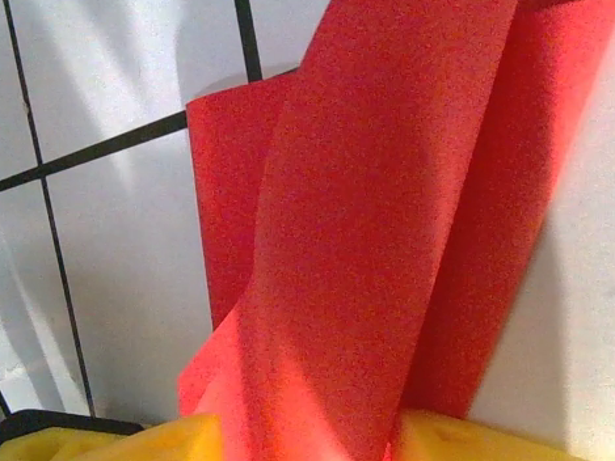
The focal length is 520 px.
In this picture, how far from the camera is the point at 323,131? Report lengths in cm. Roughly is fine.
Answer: The camera is 9 centimeters from the point at 323,131.
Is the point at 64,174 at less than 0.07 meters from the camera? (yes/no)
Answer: No.
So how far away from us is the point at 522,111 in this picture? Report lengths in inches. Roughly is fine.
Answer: Depth: 3 inches.
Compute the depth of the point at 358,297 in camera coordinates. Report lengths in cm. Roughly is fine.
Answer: Estimated at 9 centimeters.
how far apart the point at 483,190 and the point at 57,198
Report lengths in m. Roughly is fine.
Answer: Approximately 0.14 meters.
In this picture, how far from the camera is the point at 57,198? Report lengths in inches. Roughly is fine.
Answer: It's 6 inches away.
